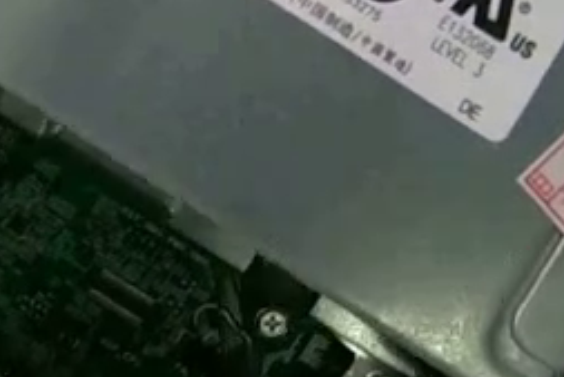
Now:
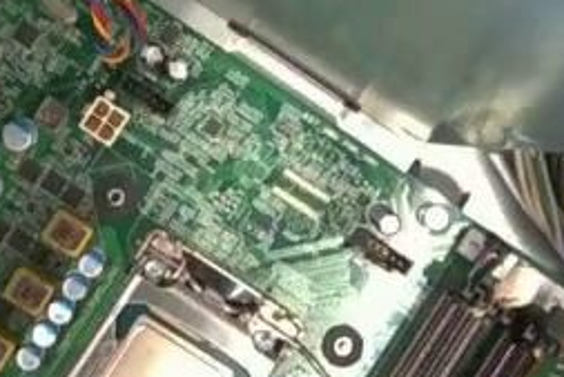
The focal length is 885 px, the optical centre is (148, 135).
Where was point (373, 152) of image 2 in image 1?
[203, 249]
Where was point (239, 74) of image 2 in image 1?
[49, 164]
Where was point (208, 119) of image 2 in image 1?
[13, 214]
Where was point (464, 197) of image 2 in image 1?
[313, 296]
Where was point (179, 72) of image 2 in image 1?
out of view
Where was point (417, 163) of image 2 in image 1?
[258, 259]
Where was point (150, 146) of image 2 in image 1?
out of view
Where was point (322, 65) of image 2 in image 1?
hidden
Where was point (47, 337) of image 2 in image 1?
out of view
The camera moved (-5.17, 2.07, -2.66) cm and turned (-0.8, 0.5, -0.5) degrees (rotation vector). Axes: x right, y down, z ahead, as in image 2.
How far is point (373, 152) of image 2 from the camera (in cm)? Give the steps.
In image 1: (203, 249)
Lens distortion: small
Corrected for the turn = (203, 249) rotated by (0.8, -0.5, 0.5) degrees = (194, 237)
Shift in x = 194 - 373 = -179 px
Pixels from centre = 194 - 148 = 46 px
Depth = (focal length * move right - pixels from centre * move ahead) / shift = (885 * (-5.17) - 46 * (-2.66)) / (-179) = (-4575.45 - (-122.36)) / (-179) = -4453.09 / (-179) = 24.9 cm
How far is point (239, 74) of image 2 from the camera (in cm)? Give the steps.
In image 1: (49, 164)
Lens distortion: small
Corrected for the turn = (49, 164) rotated by (0.8, -0.5, 0.5) degrees = (41, 151)
Shift in x = 41 - 239 = -198 px
Pixels from centre = 41 - 148 = -107 px
Depth = (focal length * move right - pixels from centre * move ahead) / shift = (885 * (-5.17) - (-107) * (-2.66)) / (-198) = (-4575.45 - 284.62) / (-198) = -4860.07 / (-198) = 24.5 cm
